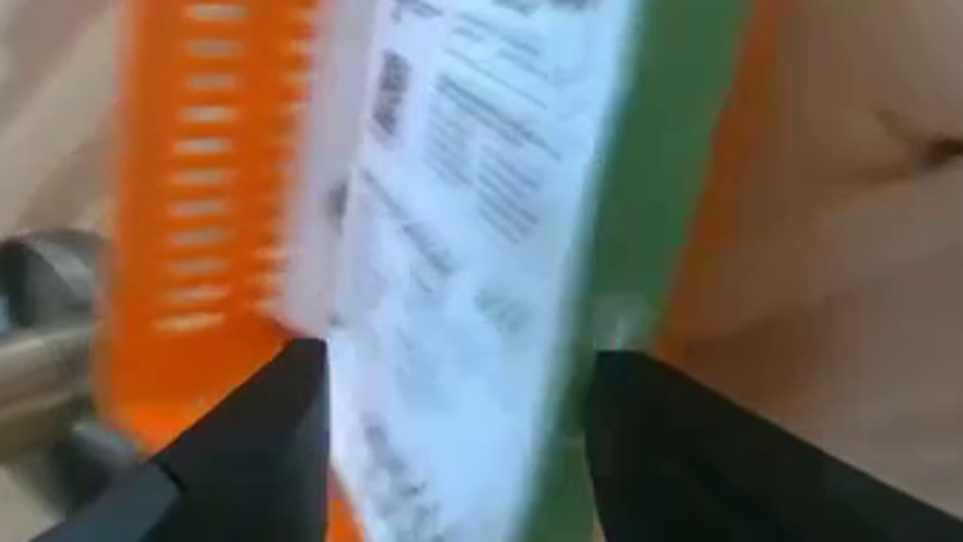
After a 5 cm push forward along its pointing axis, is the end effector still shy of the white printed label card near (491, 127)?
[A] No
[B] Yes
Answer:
[A] No
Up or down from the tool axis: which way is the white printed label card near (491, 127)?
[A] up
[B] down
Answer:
[A] up
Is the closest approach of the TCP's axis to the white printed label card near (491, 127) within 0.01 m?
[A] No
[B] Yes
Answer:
[A] No
